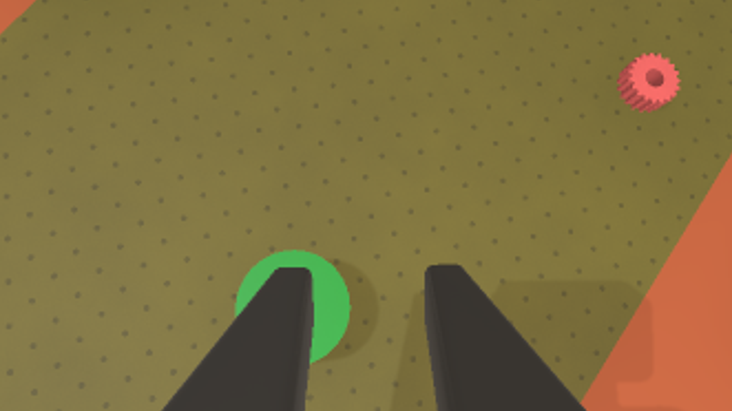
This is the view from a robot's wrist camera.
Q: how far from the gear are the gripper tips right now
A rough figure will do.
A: 23 centimetres
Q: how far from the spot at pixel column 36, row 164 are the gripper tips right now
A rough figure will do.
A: 20 centimetres
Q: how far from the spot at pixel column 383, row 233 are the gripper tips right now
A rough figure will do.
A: 16 centimetres
